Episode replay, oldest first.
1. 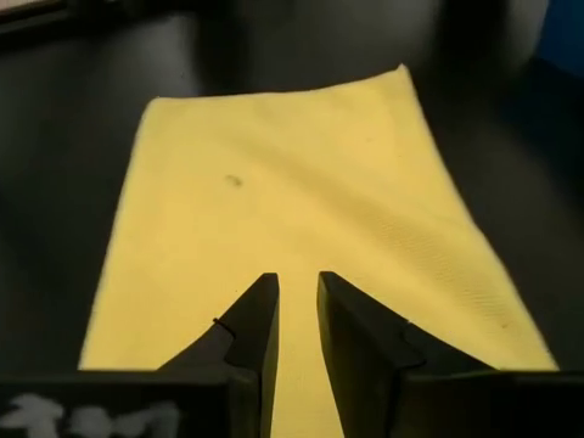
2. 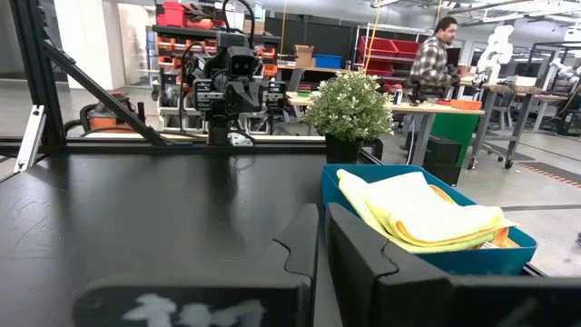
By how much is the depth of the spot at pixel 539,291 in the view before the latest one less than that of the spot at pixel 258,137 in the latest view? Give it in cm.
60.8

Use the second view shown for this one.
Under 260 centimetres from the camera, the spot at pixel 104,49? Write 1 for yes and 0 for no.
0

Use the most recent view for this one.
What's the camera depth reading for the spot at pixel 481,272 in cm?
30.8

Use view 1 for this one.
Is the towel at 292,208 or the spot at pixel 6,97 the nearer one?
towel at 292,208

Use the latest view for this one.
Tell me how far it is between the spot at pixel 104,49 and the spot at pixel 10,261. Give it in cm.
521.8

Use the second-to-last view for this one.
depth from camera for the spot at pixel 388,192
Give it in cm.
24.0

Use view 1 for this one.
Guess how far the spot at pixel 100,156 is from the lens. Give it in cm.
27.2

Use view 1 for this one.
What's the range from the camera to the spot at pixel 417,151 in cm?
26.4

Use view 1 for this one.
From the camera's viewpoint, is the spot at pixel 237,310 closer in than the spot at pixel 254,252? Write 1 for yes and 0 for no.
1

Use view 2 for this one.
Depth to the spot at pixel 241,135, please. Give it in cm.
77.3

